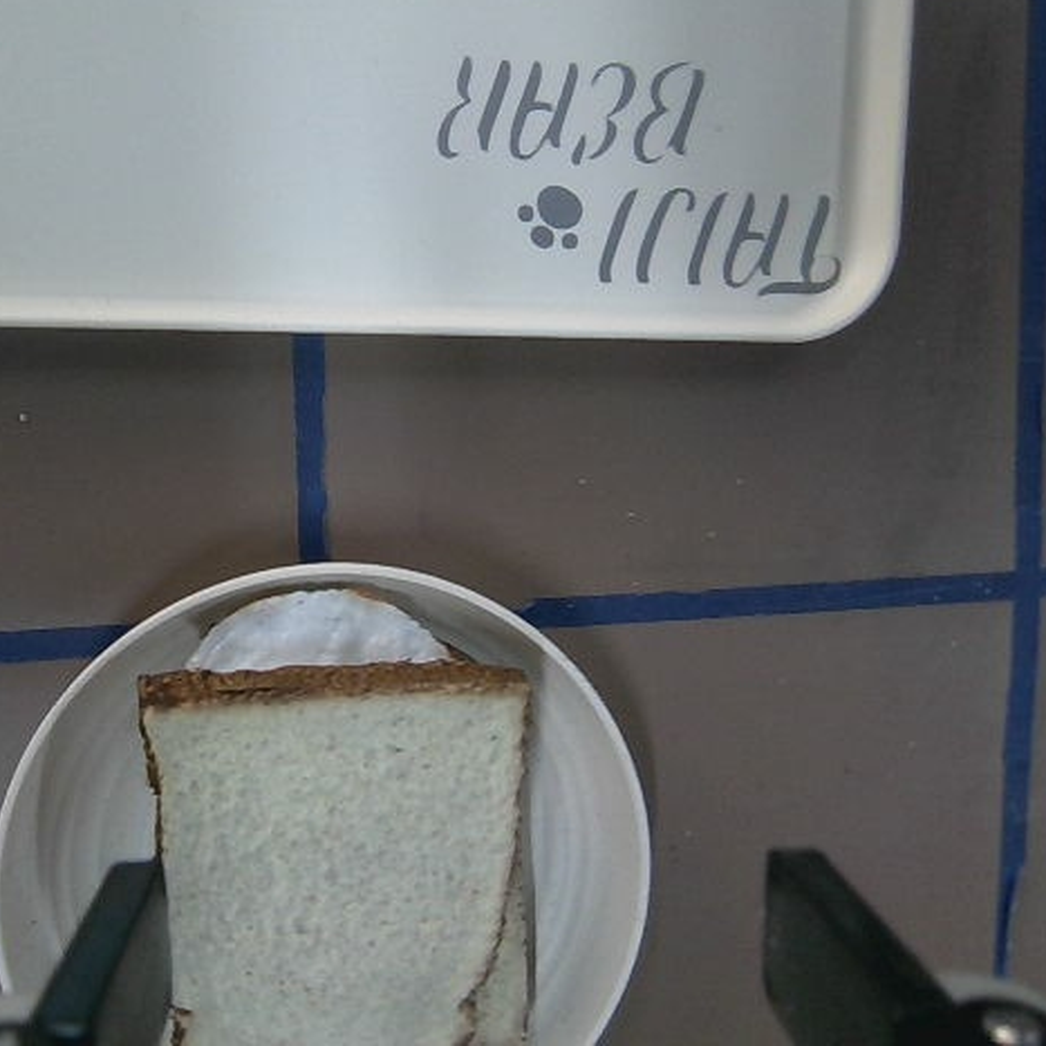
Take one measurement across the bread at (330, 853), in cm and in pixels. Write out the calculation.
Physical span: about 10.2 cm
Endpoints: (162, 853), (516, 853)
Span in pixels = 516 - 162 = 354 px
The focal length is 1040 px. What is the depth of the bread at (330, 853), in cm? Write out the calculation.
Distance = focal length * physical span / span in pixels = 1040 * 10.2 / 354 = 30.0 cm
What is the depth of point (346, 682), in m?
0.29
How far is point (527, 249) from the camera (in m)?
0.33
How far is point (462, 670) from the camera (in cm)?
29.7
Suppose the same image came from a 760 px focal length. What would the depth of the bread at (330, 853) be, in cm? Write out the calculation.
Distance = focal length * physical span / span in pixels = 760 * 10.2 / 354 = 21.9 cm
